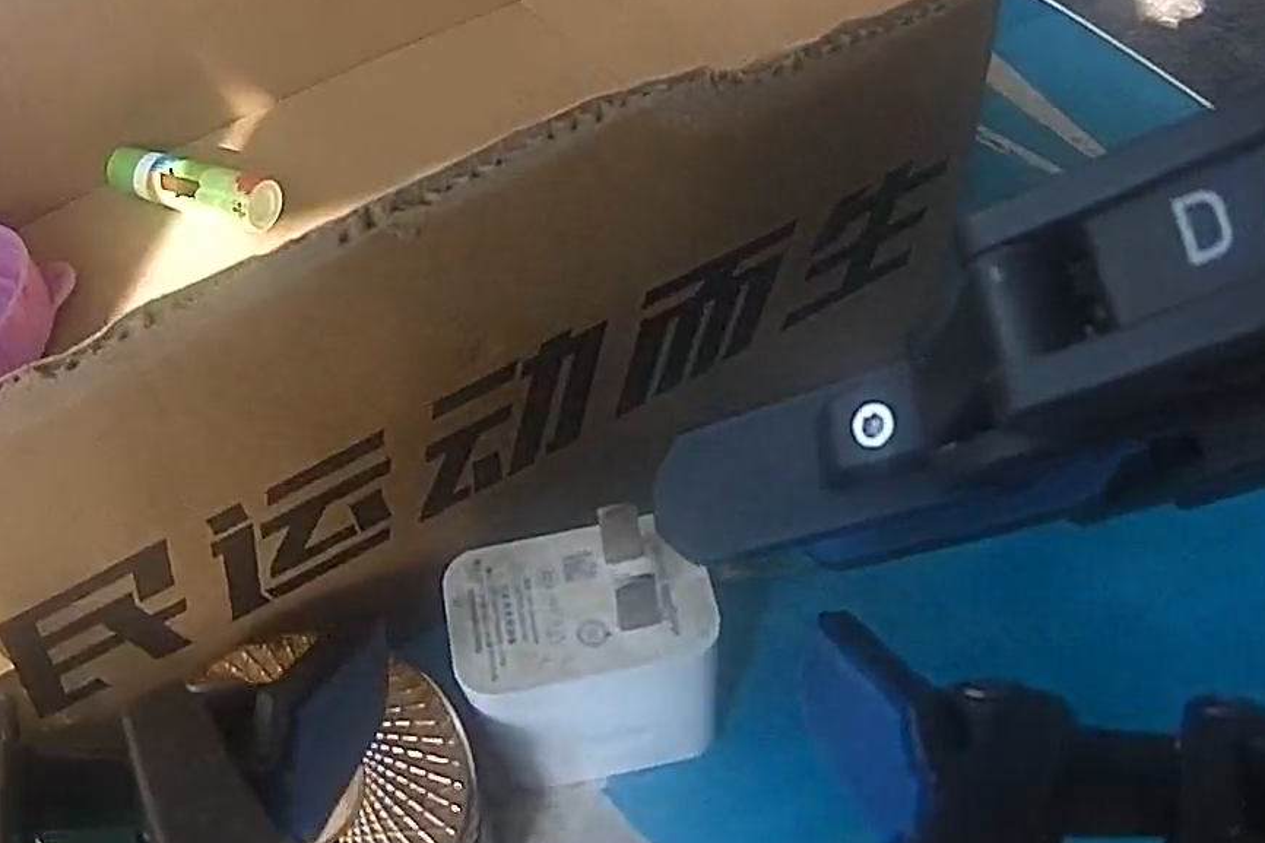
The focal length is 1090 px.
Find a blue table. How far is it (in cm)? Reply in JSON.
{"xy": [1096, 598], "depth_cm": 22.0}
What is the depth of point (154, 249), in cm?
32.2
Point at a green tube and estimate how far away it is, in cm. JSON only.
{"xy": [197, 184], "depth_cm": 31.7}
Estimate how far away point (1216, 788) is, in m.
0.072
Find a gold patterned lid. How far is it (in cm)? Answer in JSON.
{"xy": [395, 788], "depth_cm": 16.3}
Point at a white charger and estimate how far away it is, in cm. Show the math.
Position in the image: (585, 656)
Opposite edges: (457, 679), (719, 616)
Span in the image = sqrt((719 - 457)**2 + (679 - 616)**2) = 269 px
Actual span ~ 4.4 cm
Depth = focal length * actual span / span in the image = 1090 * 4.4 / 269 = 17.8 cm
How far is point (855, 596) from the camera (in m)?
0.227
